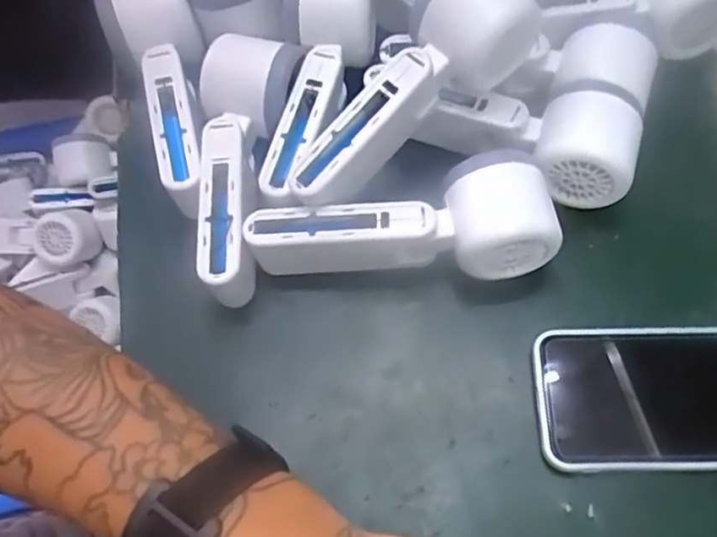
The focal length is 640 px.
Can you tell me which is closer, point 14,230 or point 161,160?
point 161,160

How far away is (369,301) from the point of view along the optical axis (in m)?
0.37

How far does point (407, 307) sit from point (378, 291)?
0.02 metres

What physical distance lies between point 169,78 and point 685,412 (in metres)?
0.35

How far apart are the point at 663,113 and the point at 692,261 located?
4.13 inches

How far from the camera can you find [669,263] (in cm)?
36.1

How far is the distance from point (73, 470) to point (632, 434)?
25.8 cm

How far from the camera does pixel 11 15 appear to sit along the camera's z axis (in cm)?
60.5

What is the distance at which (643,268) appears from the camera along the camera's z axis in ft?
1.19

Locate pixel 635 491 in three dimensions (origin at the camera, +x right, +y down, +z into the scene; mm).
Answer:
(137, 111, 307)

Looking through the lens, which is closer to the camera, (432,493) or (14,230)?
(432,493)

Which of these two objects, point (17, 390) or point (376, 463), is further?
point (376, 463)

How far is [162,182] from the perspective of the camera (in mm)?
367

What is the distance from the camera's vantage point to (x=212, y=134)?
1.199 feet

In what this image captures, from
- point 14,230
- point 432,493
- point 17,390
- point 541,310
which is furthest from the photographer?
point 14,230

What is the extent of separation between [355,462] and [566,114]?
221 millimetres

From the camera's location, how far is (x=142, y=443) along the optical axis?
10.34 inches

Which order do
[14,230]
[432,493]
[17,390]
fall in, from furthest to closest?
[14,230] → [432,493] → [17,390]

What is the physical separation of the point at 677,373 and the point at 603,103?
6.03 inches

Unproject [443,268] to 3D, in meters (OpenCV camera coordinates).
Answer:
(0.049, 0.000, 0.363)

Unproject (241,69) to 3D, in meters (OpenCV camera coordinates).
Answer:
(-0.069, -0.118, 0.382)

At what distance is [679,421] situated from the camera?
1.088ft

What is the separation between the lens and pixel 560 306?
35.8 cm
